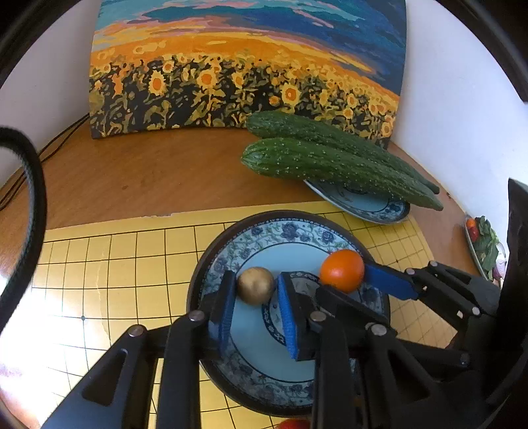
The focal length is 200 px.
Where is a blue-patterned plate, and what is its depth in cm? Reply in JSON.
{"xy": [271, 231], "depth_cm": 15.5}
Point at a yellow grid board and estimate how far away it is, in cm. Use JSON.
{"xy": [99, 263], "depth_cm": 11.9}
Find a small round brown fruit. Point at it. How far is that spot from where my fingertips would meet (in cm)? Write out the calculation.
Where the fingertips would meet: at (256, 277), depth: about 13.1 cm
Small round brown fruit: at (255, 284), depth: about 11.1 cm
Ahead = object depth - fingertip depth = 11.1 - 13.1 = -2.0 cm
Right of the fingertips: about 0.0 cm
Down from the fingertips: about -0.1 cm
Total distance = sqrt(ahead^2 + right^2 + down^2) = sqrt((-2.0)^2 + 0.0^2 + (-0.1)^2) = 2.0 cm
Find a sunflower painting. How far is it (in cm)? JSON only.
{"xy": [231, 66], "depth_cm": 19.1}
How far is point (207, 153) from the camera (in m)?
0.212
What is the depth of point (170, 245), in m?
0.141
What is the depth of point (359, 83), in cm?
22.8
